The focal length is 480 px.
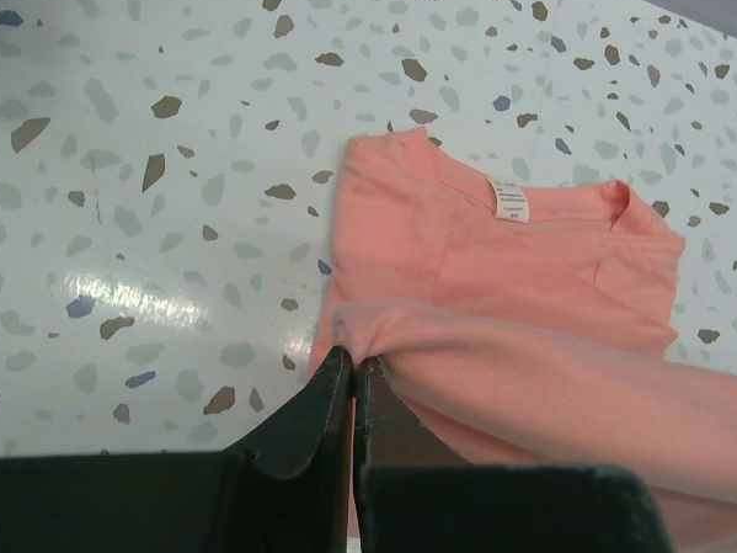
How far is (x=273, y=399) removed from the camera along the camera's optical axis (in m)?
0.283

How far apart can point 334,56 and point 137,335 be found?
0.229m

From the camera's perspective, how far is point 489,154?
34.8cm

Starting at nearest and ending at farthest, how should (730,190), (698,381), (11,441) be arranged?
1. (698,381)
2. (11,441)
3. (730,190)

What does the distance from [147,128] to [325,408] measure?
0.275m

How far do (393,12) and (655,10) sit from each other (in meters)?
0.243

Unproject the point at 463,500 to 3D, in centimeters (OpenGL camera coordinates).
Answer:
(0.6, -1.5, -3.2)

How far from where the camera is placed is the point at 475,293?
0.313 meters

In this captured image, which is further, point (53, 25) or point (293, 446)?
point (53, 25)

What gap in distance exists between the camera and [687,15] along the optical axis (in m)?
0.421

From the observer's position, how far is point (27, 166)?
28.7 centimetres

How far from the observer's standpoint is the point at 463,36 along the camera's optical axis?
36.8 centimetres

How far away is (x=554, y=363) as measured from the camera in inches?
5.93

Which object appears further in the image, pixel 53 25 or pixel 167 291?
pixel 53 25

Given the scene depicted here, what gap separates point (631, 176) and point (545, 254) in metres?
0.113

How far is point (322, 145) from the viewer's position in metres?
0.325

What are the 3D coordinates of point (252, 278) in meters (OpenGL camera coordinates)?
(-0.071, -0.002, -0.297)

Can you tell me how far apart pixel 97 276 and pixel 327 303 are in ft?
0.439

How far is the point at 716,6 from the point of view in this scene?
0.431 meters

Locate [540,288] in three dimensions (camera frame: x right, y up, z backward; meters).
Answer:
(0.117, -0.008, -0.321)

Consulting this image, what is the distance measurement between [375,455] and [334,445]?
0.034ft

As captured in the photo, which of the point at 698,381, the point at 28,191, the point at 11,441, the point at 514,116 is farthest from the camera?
the point at 514,116

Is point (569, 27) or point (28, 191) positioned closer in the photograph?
point (28, 191)
